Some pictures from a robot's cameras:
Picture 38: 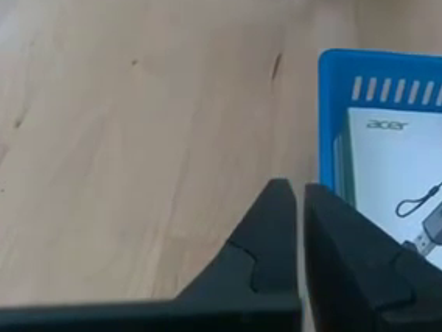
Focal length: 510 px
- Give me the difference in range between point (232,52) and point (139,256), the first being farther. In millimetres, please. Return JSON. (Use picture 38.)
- {"result_mm": 80}
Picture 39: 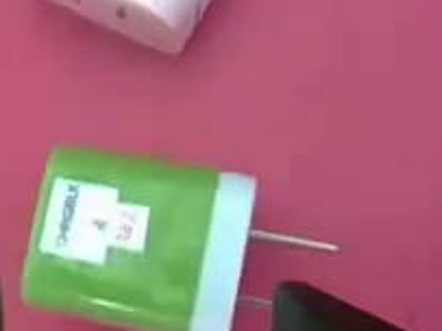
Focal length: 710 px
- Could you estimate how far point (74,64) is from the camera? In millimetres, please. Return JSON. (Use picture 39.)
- {"result_mm": 166}
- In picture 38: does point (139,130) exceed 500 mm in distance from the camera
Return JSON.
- {"result": false}
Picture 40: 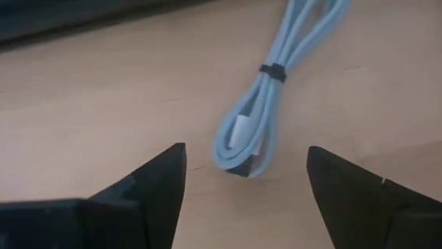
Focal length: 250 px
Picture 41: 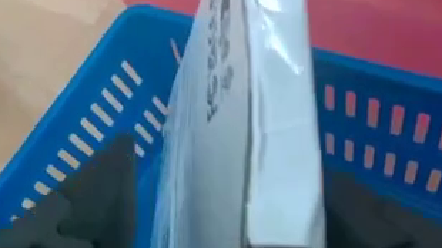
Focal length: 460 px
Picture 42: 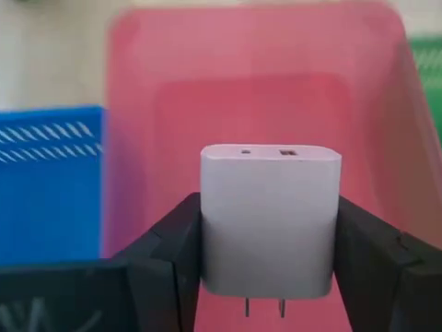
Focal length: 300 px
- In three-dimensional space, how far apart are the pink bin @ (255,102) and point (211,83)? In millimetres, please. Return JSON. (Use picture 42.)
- {"result_mm": 40}
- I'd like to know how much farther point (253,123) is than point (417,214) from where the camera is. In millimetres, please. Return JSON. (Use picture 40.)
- {"result_mm": 70}
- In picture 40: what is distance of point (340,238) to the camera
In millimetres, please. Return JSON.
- {"result_mm": 82}
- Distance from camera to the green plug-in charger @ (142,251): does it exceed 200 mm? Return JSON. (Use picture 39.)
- {"result": false}
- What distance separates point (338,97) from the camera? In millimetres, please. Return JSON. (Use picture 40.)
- {"result_mm": 131}
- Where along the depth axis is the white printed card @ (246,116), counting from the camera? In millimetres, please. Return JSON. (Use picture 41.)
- {"result_mm": 73}
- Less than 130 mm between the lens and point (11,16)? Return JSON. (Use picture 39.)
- {"result": false}
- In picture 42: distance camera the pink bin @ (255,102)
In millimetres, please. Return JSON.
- {"result_mm": 240}
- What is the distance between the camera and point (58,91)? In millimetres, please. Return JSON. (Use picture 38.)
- {"result_mm": 301}
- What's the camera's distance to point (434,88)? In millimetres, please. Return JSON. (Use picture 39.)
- {"result_mm": 167}
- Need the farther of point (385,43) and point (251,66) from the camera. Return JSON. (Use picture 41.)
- {"result": "point (385,43)"}
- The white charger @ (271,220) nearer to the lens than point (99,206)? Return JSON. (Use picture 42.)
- {"result": true}
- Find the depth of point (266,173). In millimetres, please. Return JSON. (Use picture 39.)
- {"result_mm": 163}
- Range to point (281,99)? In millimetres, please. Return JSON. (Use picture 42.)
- {"result_mm": 241}
